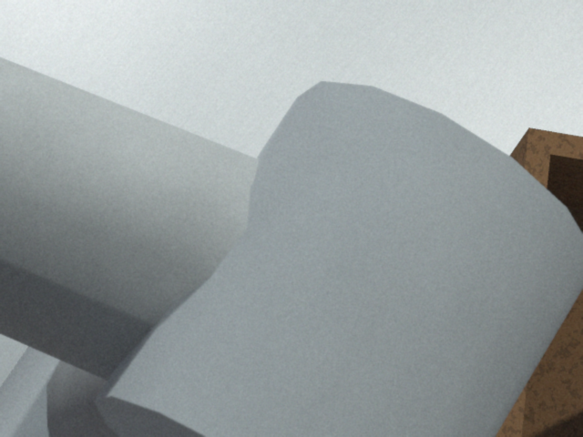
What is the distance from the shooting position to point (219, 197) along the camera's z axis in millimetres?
467

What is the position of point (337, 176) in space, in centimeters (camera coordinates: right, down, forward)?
(1.1, -1.0, 45.6)

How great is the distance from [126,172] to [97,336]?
1.57 inches

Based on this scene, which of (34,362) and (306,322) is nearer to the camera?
(306,322)

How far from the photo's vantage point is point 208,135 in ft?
3.226

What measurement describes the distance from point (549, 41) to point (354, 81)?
106 mm

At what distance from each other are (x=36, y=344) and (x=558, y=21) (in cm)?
58.6

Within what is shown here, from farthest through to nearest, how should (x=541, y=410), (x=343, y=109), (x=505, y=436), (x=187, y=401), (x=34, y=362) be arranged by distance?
1. (x=541, y=410)
2. (x=505, y=436)
3. (x=34, y=362)
4. (x=343, y=109)
5. (x=187, y=401)

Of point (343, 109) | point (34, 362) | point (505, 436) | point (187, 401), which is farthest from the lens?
point (505, 436)

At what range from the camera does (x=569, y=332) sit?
972mm

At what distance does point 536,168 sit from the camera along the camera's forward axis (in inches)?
36.11

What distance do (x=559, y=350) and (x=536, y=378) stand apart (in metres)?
0.019

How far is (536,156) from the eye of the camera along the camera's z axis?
91.9 centimetres

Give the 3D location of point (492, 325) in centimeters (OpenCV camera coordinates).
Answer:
(4.6, 2.5, 45.2)

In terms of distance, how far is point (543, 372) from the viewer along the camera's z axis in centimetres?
96.5

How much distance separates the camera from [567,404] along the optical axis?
3.154 ft

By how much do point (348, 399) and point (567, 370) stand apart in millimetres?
546

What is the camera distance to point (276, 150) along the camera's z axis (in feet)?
1.553

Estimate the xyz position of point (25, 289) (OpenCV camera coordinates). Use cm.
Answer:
(-6.4, 1.7, 47.4)

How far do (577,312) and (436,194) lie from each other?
1.765 feet

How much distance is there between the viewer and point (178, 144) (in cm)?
48.1

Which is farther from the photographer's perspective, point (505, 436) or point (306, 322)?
point (505, 436)

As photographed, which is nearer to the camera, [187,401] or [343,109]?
[187,401]
